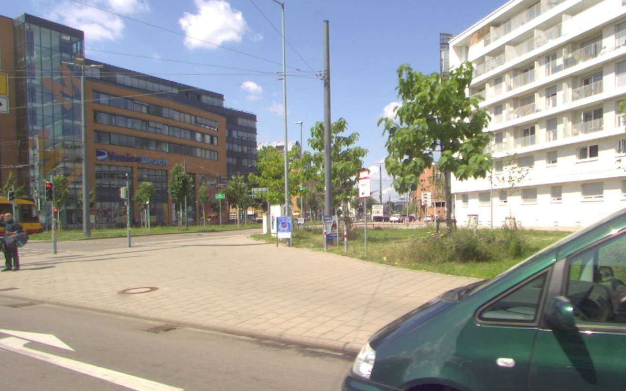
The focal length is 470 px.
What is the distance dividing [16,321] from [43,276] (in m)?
5.68

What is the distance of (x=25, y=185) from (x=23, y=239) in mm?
53356

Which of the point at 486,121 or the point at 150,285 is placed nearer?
the point at 150,285

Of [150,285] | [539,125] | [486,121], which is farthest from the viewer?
[539,125]

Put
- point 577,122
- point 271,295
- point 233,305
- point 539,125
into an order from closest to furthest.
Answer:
point 233,305
point 271,295
point 577,122
point 539,125

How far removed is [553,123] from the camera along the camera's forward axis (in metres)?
40.2

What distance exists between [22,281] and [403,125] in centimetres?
1138

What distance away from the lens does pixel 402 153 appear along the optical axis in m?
14.6

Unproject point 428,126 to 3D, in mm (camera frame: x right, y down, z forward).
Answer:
(3285, -1870, 13125)

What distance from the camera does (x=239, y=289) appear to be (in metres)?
9.71

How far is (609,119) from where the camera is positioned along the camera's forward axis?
33953 millimetres

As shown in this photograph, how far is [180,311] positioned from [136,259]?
32.2 ft

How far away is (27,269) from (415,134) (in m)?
12.3

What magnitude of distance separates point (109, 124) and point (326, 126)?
243ft

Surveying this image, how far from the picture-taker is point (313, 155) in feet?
75.0

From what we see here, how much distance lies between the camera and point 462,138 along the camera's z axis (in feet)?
49.0

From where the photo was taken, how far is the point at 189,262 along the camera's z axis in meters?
14.9

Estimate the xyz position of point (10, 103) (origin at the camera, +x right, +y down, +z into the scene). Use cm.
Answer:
(-996, -290, 1688)

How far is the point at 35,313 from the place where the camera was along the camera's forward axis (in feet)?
27.6

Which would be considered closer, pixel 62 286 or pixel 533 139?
pixel 62 286

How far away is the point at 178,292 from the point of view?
31.7ft

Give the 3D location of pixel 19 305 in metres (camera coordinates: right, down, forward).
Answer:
(-5.51, 2.02, 9.35)

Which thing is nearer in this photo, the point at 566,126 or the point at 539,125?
the point at 566,126
